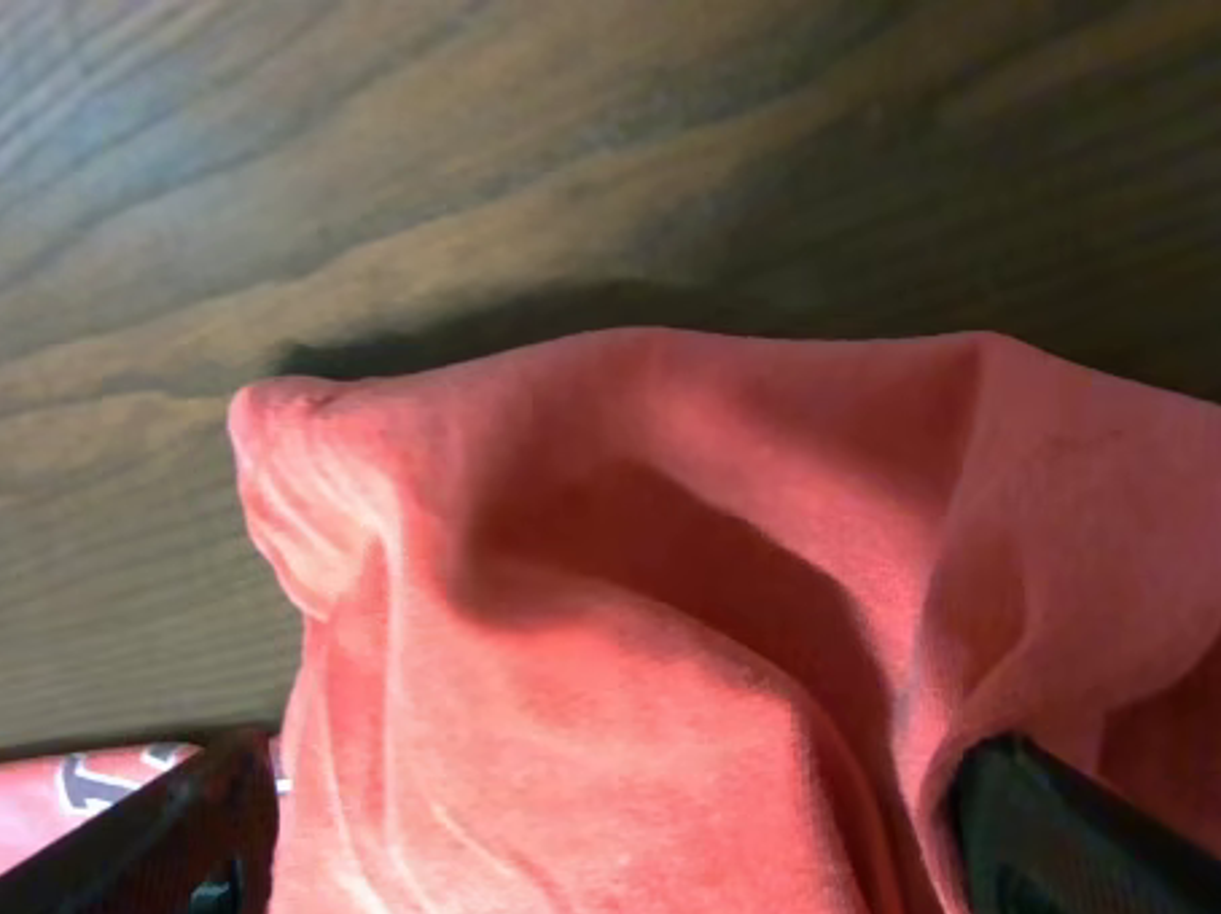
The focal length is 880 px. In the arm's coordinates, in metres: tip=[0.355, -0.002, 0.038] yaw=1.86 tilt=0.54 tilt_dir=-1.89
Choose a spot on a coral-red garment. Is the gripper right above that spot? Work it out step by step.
Coral-red garment: pixel (700, 568)
Spot straight below the gripper: (686, 725)
Gap right in the picture: about -0.003 m
Gap up in the picture: about 0.019 m
Picture right, in the arm's axes = (cos(yaw), sin(yaw)) = (cos(1.86), sin(1.86)) = (-0.285, 0.958)
Picture up, in the arm's axes = (-sin(yaw), cos(yaw)) = (-0.958, -0.285)
Move = gap right * picture right + gap up * picture up = -0.003 * (-0.285, 0.958) + 0.019 * (-0.958, -0.285) = (-0.017, -0.008) m
Goal = tip + move = (0.355, -0.002) + (-0.017, -0.008) = (0.338, -0.010) m
Distance to move = sqrt((-0.017)^2 + (-0.008)^2) = 0.019 m
Lined up (within 0.02 m)? 0.019 < 0.02, so yes
